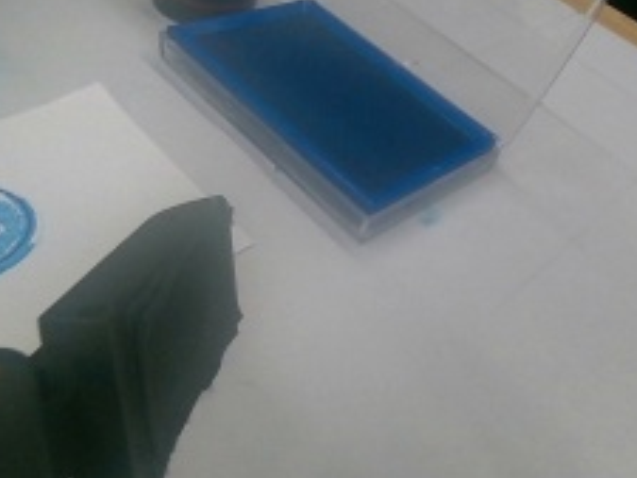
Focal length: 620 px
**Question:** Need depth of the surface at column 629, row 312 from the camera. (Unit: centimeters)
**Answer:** The surface at column 629, row 312 sits about 22.9 cm away.

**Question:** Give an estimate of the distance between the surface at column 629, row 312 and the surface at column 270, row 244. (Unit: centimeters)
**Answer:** roughly 14.2 cm

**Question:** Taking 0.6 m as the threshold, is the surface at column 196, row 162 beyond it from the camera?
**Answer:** No

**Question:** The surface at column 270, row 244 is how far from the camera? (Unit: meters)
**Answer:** It's roughly 0.224 m from the lens.

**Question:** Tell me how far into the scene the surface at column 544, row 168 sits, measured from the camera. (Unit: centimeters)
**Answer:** I'd say 28.4 cm.

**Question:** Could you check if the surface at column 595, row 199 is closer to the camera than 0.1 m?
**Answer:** No

